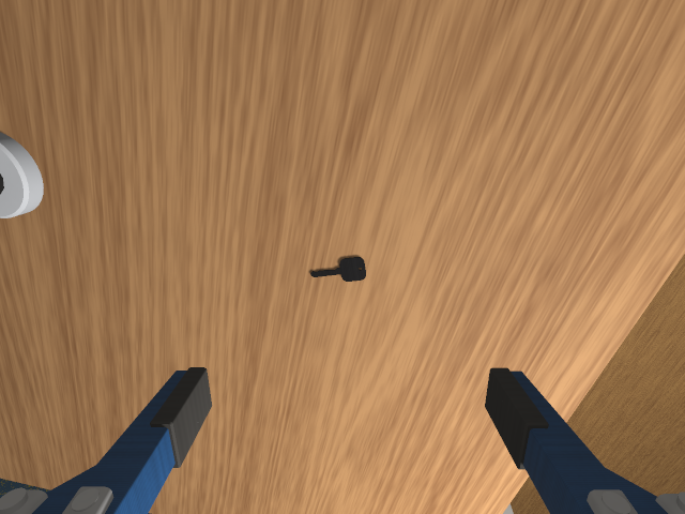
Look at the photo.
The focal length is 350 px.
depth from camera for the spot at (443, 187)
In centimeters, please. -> about 33.6 centimeters
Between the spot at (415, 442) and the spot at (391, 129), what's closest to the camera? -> the spot at (391, 129)
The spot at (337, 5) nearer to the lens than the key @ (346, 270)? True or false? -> true
